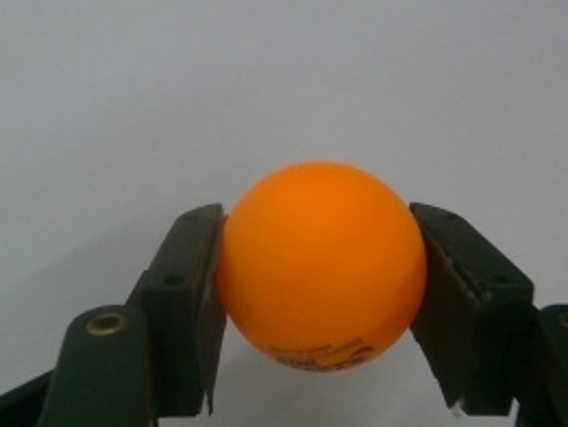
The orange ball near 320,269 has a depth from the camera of seven centimetres.
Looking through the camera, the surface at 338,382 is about fourteen centimetres away.
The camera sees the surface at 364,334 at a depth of seven centimetres.
